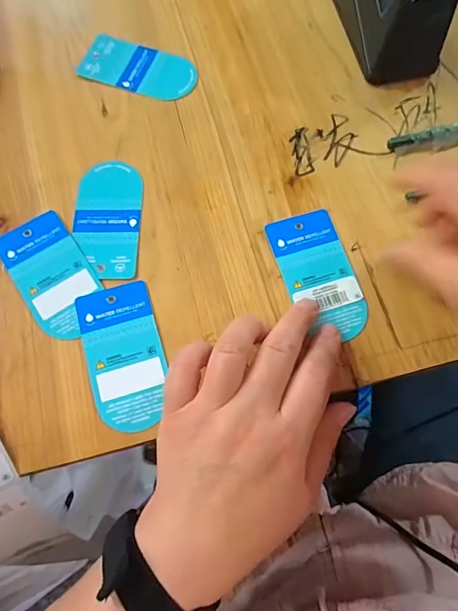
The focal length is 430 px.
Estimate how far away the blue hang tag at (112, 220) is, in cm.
30.2
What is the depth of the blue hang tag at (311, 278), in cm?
29.0
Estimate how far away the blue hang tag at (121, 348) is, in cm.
27.2
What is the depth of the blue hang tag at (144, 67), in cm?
34.6
